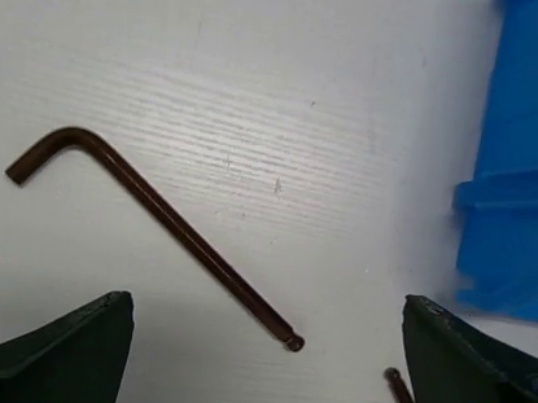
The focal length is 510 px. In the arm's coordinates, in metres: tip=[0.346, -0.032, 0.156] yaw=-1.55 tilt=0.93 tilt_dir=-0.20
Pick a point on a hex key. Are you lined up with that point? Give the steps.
Hex key: at (87, 140)
Where the gripper would land if lowered vertically: (203, 280)
Error right in the picture ≈ -0.061 m
Error up in the picture ≈ 0.072 m
Picture right, in the arm's axes = (cos(yaw), sin(yaw)) = (cos(-1.55), sin(-1.55)) = (0.021, -1.000)
Picture up, in the arm's axes = (-sin(yaw), cos(yaw)) = (1.000, 0.021)
Move = error right * picture right + error up * picture up = -0.061 * (0.021, -1.000) + 0.072 * (1.000, 0.021) = (0.071, 0.063) m
Target = tip + move = (0.346, -0.032) + (0.071, 0.063) = (0.417, 0.031) m
Length of the move = sqrt(0.071^2 + 0.063^2) = 0.095 m
Lined up (within 0.02 m)? 0.095 >= 0.02, so no
